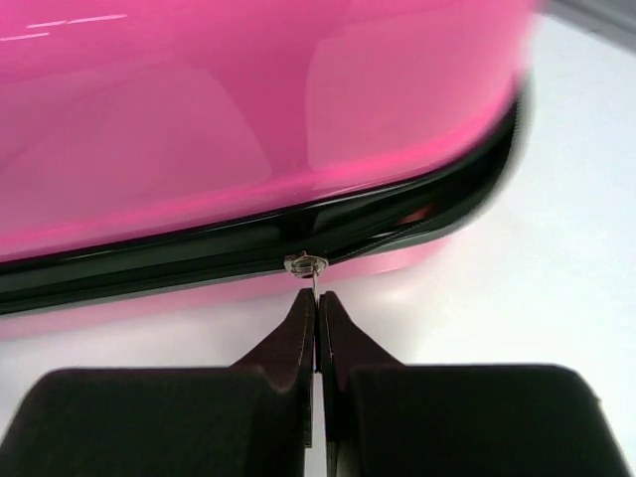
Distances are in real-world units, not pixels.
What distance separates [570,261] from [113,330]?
0.314 meters

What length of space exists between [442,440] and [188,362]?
0.258 meters

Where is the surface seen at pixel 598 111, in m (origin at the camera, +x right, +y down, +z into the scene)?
(0.201, -0.097, 0.284)

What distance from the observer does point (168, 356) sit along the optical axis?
0.862 ft

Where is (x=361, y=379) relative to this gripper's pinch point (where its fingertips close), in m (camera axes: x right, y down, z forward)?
(0.006, -0.009, -0.114)

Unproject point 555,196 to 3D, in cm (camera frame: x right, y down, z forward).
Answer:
(15.8, -3.2, 26.7)

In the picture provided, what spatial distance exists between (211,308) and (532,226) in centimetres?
22.5

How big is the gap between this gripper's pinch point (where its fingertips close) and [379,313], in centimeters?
11.5

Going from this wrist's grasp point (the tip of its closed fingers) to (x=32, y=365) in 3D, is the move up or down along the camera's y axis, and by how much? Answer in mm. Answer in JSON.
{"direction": "down", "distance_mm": 64}

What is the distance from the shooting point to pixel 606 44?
30.6 centimetres

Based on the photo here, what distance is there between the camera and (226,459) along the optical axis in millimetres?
30

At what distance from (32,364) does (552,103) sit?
1.383ft

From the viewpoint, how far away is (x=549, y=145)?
28.0 centimetres

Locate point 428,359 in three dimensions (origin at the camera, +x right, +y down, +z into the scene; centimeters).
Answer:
(6.5, 7.2, 24.3)

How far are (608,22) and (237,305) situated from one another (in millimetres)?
375

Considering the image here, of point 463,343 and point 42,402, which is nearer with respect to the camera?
point 42,402

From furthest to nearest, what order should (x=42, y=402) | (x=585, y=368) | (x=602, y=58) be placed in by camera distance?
(x=602, y=58) > (x=585, y=368) > (x=42, y=402)

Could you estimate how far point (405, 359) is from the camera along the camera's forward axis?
0.803 feet

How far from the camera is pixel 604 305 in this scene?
241 mm

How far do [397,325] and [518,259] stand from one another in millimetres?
91

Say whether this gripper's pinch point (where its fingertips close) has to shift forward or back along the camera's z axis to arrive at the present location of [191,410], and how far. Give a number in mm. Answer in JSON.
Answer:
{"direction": "back", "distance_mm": 117}

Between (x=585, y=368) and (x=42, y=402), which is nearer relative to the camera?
(x=42, y=402)

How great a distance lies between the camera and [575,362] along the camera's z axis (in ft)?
0.765

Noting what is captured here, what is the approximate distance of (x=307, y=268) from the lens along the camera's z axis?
0.149 m

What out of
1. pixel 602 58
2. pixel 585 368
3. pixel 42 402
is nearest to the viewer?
pixel 42 402

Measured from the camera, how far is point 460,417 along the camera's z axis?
1.24 inches
